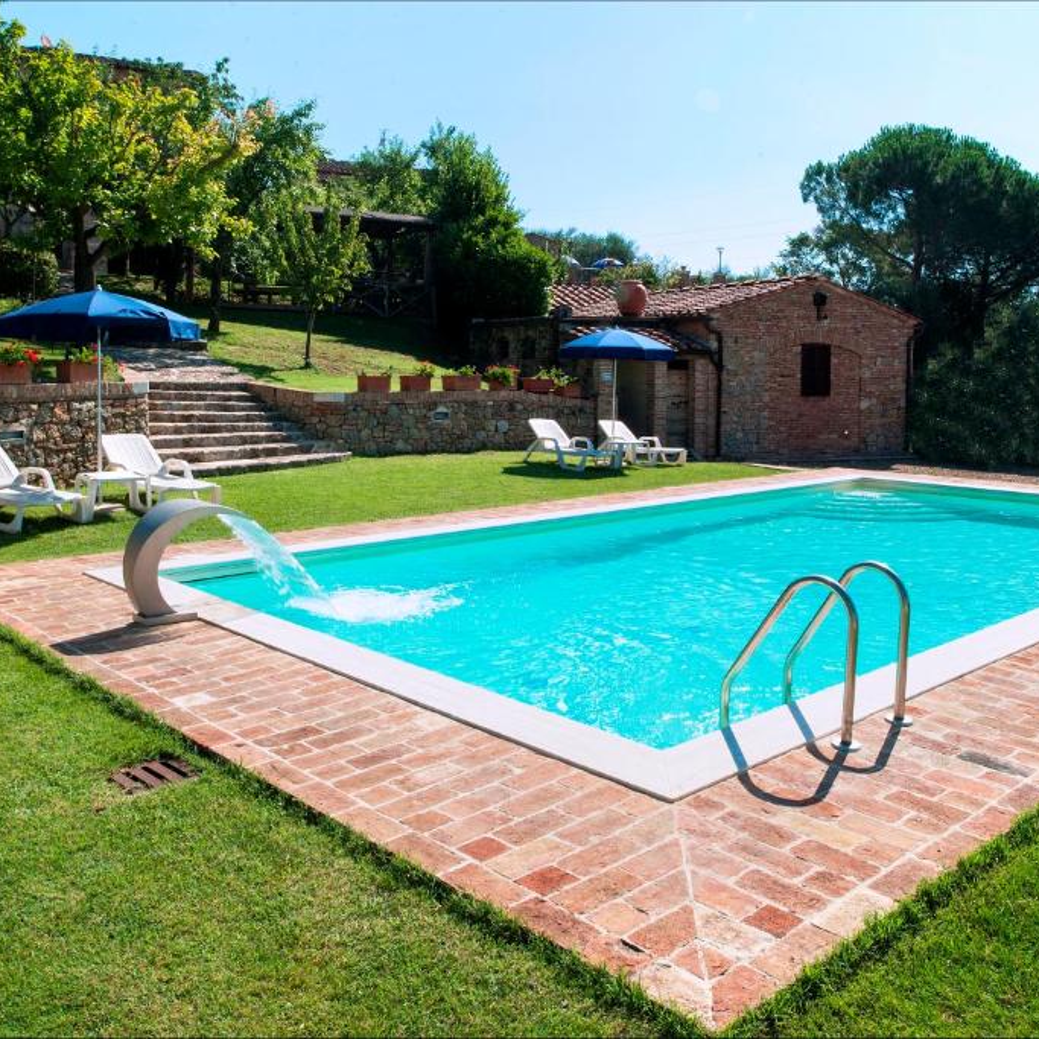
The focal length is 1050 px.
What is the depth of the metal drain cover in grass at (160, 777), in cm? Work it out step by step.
Endpoints: (115, 786), (190, 764)
Physical size ~ 33.5 cm
Size in pixels = sqrt((190 - 115)**2 + (786 - 764)**2) = 78 px
Distance from the camera = focal length * physical size / size in pixels = 1050 * 33.5 / 78 = 451.0 cm
